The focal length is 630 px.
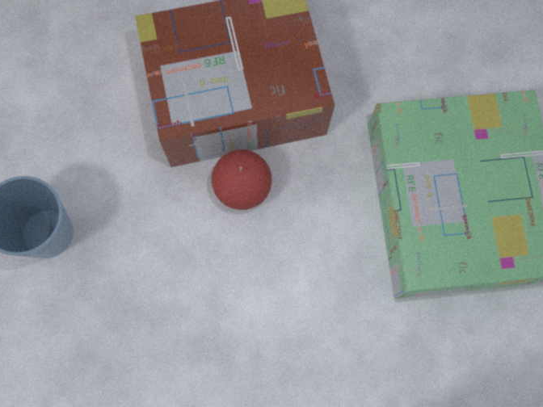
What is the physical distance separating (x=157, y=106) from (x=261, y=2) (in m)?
0.15

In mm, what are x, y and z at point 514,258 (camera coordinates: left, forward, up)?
(-237, 607, -54)

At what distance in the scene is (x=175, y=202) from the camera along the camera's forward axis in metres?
0.68

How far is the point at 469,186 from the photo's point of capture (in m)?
0.63

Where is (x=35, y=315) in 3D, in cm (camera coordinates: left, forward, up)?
(24.0, 64.5, -11.4)

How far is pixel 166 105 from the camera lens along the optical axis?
0.62m

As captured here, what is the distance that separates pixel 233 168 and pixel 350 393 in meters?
0.26

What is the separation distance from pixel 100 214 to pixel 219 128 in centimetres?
16.7

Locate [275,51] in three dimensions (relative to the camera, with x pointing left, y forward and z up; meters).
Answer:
(-0.005, 0.636, 0.155)

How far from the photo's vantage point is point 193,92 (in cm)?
62.3

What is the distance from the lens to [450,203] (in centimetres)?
62.1

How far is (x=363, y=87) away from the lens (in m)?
0.72

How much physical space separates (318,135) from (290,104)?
0.277 ft

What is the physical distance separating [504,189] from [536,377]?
0.644ft

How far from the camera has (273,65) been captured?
0.63 metres

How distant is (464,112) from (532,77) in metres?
0.14

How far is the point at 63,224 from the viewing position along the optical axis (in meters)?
0.60

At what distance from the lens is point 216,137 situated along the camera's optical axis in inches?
24.98
